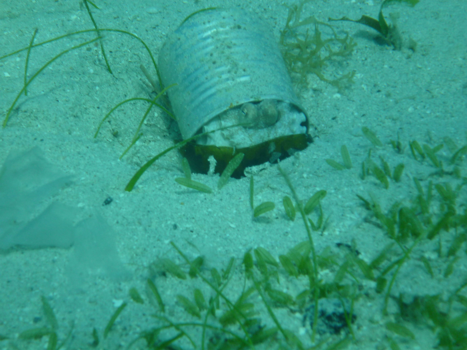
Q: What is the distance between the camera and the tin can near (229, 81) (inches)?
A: Looking through the camera, the tin can near (229, 81) is about 9.7 inches away.
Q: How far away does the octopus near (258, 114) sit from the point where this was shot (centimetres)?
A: Looking through the camera, the octopus near (258, 114) is about 24.9 centimetres away.
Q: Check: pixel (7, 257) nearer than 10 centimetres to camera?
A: nope
